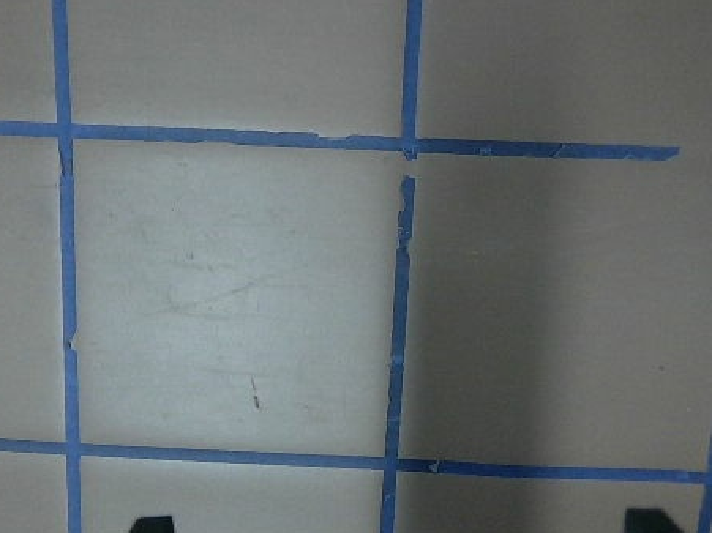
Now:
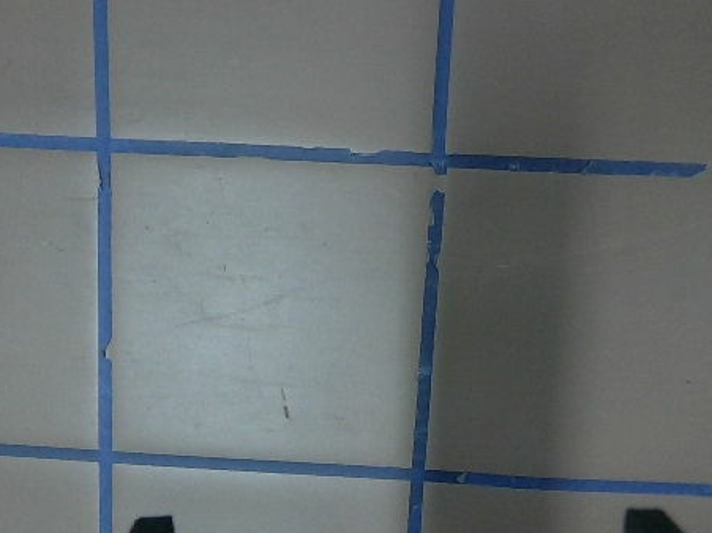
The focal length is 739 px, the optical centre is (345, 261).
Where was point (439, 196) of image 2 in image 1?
[410, 181]
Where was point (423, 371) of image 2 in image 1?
[395, 359]
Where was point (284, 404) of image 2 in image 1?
[255, 394]
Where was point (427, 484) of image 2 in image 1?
[400, 473]
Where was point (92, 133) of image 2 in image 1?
[52, 118]
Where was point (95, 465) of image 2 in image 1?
[62, 458]
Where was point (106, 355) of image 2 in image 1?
[71, 346]
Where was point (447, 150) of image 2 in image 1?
[417, 134]
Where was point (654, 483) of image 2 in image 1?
[628, 470]
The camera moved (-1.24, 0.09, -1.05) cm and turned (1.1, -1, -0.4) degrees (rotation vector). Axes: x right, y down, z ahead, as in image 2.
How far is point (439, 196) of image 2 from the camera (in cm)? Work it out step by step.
Match in image 1: (410, 181)
Lens distortion: small
Without the rotation = (410, 181) rotated by (-1.1, 1, 0.4) degrees = (423, 196)
Shift in x = 423 - 439 = -16 px
Pixels from centre = 423 - 345 = 78 px
Depth = (focal length × move right - pixels from centre × move ahead) / shift = (739 × (-1.24) - 78 × (-1.05)) / (-16) = (-916.36 - (-81.9)) / (-16) = -834.46 / (-16) = 52.2 cm
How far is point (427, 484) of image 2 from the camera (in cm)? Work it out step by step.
Match in image 1: (400, 473)
Lens distortion: small
Without the rotation = (400, 473) rotated by (-1.1, 1, 0.4) degrees = (412, 489)
Shift in x = 412 - 427 = -15 px
Pixels from centre = 412 - 345 = 67 px
Depth = (focal length × move right - pixels from centre × move ahead) / shift = (739 × (-1.24) - 67 × (-1.05)) / (-15) = (-916.36 - (-70.35)) / (-15) = -846.01 / (-15) = 56.4 cm
